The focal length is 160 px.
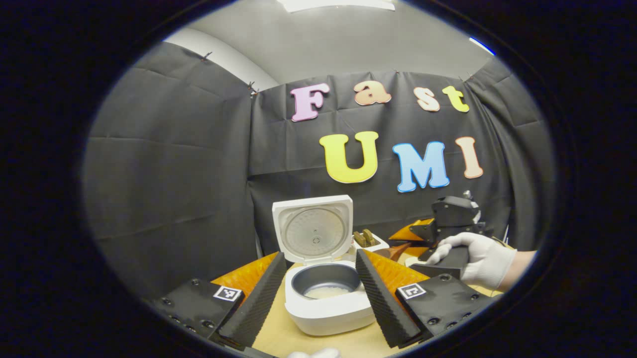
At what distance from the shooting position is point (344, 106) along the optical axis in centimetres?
96.5

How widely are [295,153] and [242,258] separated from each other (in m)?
0.856

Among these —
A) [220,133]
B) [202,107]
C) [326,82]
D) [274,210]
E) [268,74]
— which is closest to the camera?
[274,210]

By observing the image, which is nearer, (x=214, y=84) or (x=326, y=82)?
(x=214, y=84)

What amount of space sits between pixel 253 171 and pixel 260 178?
8.3cm

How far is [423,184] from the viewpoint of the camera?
0.827 metres

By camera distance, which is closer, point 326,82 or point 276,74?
point 326,82

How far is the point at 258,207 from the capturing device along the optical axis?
104.3 centimetres

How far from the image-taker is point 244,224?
920mm

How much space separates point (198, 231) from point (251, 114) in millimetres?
1060

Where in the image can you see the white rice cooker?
(328,311)

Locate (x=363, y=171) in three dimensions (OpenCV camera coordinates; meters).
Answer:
(0.264, -0.064, 0.913)

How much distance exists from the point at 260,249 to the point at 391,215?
96.7 cm

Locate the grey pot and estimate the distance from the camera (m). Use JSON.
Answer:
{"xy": [326, 282], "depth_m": 0.500}

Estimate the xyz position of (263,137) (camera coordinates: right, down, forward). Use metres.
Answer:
(-0.400, -0.362, 1.066)

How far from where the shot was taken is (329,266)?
0.501 metres

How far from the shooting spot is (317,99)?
3.338 ft

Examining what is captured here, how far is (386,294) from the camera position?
6.6 cm

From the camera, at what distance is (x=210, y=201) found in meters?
0.717
